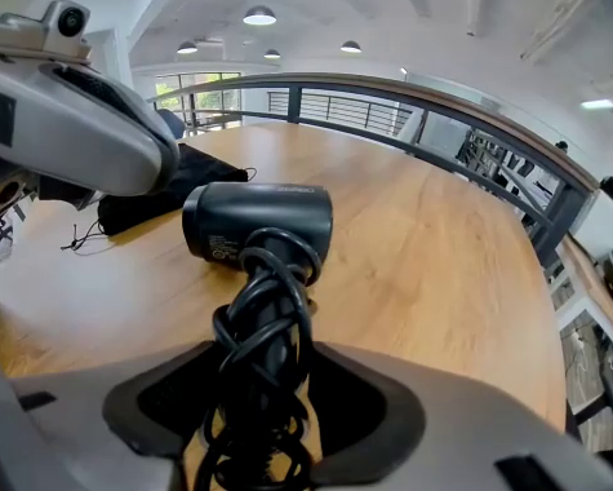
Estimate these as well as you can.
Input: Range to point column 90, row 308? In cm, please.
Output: 10 centimeters
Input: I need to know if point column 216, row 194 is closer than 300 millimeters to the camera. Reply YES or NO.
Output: YES
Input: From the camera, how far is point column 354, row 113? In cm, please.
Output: 538 centimeters
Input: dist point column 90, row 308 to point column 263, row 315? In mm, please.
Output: 166 millimeters
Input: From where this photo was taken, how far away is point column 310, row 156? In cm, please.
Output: 44 centimeters
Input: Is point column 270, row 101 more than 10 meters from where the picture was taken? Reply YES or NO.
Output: NO
